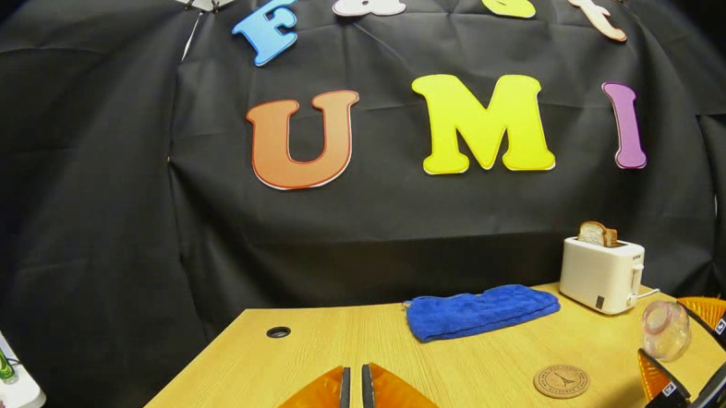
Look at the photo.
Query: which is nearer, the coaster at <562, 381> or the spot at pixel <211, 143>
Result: That would be the coaster at <562, 381>.
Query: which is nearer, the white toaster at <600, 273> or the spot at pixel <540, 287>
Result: That would be the white toaster at <600, 273>.
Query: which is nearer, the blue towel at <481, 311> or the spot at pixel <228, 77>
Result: That would be the blue towel at <481, 311>.
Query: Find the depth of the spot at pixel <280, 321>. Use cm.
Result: That's 59.0 cm.
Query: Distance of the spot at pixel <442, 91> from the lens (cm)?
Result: It's about 67.1 cm away.
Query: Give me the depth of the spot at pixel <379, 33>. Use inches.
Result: About 27.9 in from the camera.
